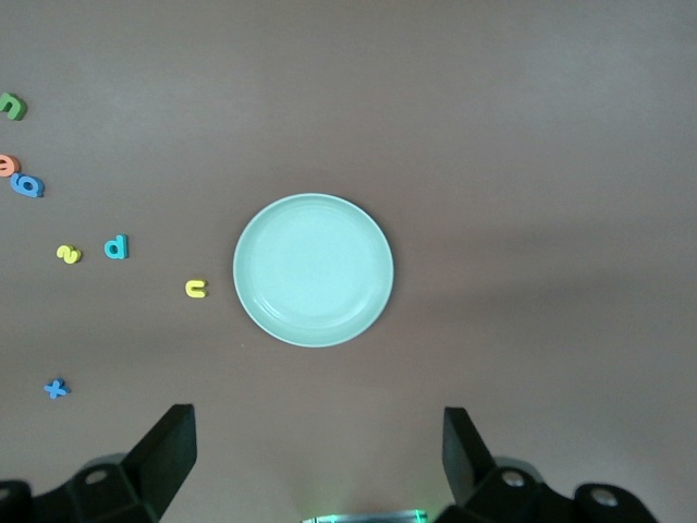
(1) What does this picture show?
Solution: A round turquoise plate sits on a plain grey-brown surface with colourful letter shapes scattered to its left and two dark gripper fingers at the bottom edge.
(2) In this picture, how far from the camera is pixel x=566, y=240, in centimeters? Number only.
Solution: 54.4
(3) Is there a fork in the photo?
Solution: No, there is no fork in view.
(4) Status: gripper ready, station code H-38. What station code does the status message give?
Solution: H-38
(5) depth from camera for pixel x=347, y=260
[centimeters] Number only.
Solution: 54.3
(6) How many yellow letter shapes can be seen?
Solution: There are two yellow letter shapes.
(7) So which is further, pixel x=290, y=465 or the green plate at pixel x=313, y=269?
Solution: pixel x=290, y=465
